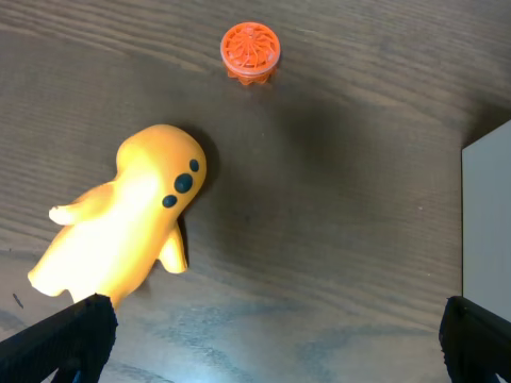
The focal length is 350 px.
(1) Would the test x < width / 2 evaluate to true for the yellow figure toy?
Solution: yes
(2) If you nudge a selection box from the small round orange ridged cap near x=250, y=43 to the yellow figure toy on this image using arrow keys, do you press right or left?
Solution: left
